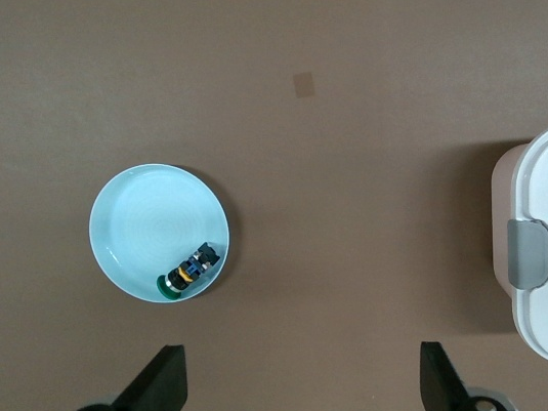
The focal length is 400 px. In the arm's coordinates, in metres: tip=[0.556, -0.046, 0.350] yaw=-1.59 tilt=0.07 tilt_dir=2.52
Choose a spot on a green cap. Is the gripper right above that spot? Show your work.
Green cap: at (186, 271)
Where the gripper would land: (334, 206)
Gap right in the picture ≈ -0.187 m
Gap up in the picture ≈ -0.073 m
Picture right, in the arm's axes = (cos(yaw), sin(yaw)) = (cos(-1.59), sin(-1.59)) = (-0.019, -1.000)
Picture up, in the arm's axes = (-sin(yaw), cos(yaw)) = (1.000, -0.019)
Move = gap right × picture right + gap up × picture up = -0.187 × (-0.019, -1.000) + (-0.073) × (1.000, -0.019) = (-0.069, 0.188) m
Target = tip + move = (0.556, -0.046) + (-0.069, 0.188) = (0.487, 0.142) m
Length of the move = √((-0.069)² + 0.188²) = 0.200 m
Lined up (within 0.02 m)? 0.200 ≥ 0.02, so no
